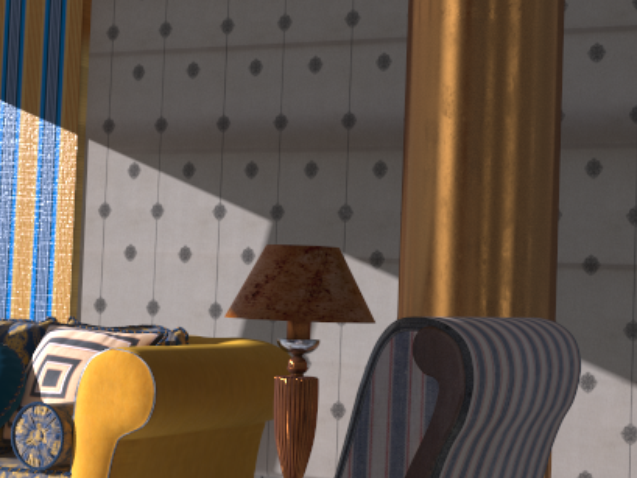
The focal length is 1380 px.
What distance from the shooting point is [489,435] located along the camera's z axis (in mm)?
2548

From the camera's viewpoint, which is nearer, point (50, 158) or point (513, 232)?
point (513, 232)

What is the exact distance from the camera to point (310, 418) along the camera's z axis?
4.02 m

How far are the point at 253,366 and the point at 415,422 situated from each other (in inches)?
96.7

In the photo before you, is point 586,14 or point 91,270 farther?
point 91,270

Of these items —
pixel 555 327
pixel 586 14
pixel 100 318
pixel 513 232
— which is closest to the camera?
pixel 555 327

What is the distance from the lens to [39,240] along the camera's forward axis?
703 centimetres

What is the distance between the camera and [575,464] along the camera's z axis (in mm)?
5854

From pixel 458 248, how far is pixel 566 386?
1.33m

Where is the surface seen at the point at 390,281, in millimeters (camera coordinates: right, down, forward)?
(321, 189, 6243)

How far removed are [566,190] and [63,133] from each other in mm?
2614

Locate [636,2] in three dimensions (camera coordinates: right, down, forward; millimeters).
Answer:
(1334, -997, 5845)

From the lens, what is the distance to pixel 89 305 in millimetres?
6917

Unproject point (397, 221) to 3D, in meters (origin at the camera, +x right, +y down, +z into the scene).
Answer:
(0.36, -0.08, 6.24)

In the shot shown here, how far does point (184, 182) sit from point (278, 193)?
516 mm

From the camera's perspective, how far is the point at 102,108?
695 cm

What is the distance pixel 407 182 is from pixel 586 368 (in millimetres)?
1845

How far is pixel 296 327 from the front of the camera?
4.04 meters

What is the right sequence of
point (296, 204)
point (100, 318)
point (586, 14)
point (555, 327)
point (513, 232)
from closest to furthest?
point (555, 327) → point (513, 232) → point (586, 14) → point (296, 204) → point (100, 318)

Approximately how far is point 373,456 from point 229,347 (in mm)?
2425

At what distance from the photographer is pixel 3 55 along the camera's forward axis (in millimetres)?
7187

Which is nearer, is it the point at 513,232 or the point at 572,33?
the point at 513,232

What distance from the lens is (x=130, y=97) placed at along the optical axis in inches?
271
